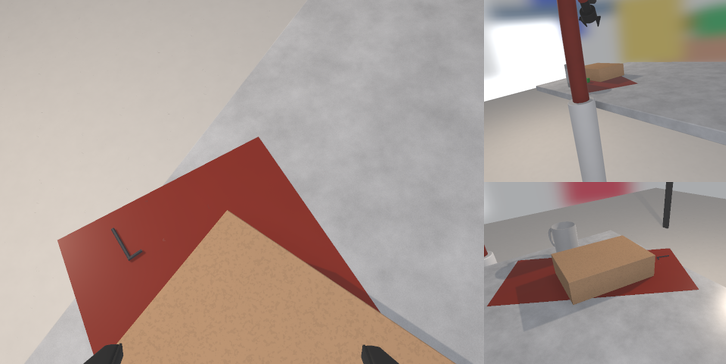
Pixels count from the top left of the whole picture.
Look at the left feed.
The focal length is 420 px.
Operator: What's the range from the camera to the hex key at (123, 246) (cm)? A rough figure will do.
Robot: 44 cm
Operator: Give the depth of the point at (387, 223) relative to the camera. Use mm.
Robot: 417 mm
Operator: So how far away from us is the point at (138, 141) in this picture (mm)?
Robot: 1637 mm
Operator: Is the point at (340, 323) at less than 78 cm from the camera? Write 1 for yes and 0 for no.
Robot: 1
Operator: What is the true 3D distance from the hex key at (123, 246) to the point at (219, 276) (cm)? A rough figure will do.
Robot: 14 cm
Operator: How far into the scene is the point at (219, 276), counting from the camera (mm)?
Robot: 342 mm
